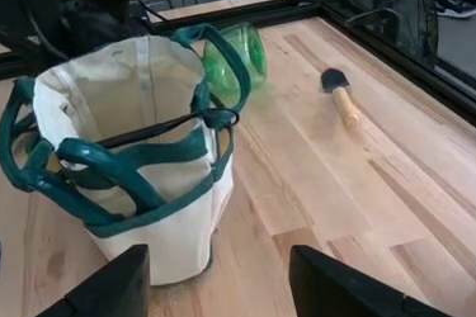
Query: For someone standing behind the camera and looking the same way, is the wooden handle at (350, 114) to their left or right?
Result: right
Query: Suppose the gripper grabbed at its current spot and missed the wooden handle; from the camera's view, was the wooden handle to the left or right of the miss?
Result: right
